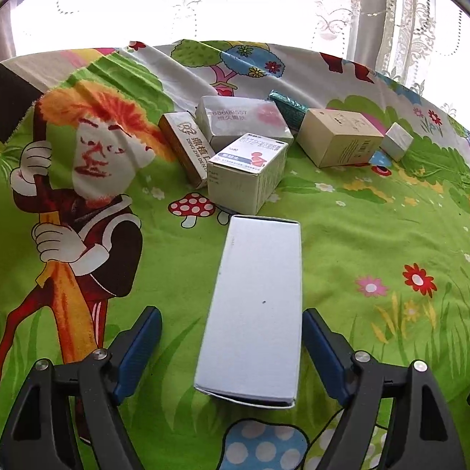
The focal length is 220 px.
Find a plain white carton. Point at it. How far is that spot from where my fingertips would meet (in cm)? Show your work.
Where the fingertips would meet: pixel (229, 307), depth ~ 13.1 cm
Plain white carton: pixel (248, 361), depth ~ 6.9 cm
Ahead = object depth - fingertip depth = 6.9 - 13.1 = -6.2 cm
Right of the fingertips ~ 0.7 cm
Down from the fingertips ~ 0.3 cm
Total distance = sqrt(ahead**2 + right**2 + down**2) = sqrt((-6.2)**2 + 0.7**2 + 0.3**2) = 6.2 cm
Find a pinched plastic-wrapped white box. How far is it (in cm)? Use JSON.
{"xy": [225, 118], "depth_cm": 18.9}
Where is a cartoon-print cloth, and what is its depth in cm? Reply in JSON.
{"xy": [411, 247], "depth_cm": 15.4}
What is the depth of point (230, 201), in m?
0.164
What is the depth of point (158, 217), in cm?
16.4
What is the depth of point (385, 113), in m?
0.256
